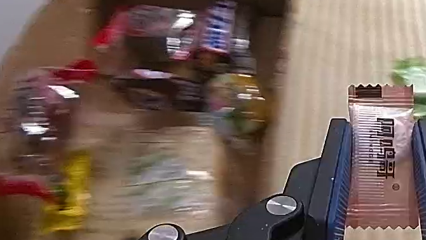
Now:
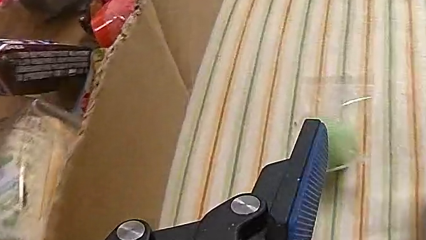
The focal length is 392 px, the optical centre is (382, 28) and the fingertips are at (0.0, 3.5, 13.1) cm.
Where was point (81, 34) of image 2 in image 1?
[189, 72]
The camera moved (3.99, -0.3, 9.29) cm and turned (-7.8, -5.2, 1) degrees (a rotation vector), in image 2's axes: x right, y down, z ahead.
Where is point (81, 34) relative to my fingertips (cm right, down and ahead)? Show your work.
In image 1: (189, 72)
Lens distortion: too large to triangulate
Depth ≈ 14.7 cm
Right of the camera ≈ -14.4 cm
Down from the camera ≈ 0.3 cm
From the fingertips = (right, down, depth) − fingertips = (-14.4, 0.3, 14.7) − (0.0, 3.5, 13.1) = (-14.4, -3.2, 1.6) cm
Is that point where the fingertips would close? no
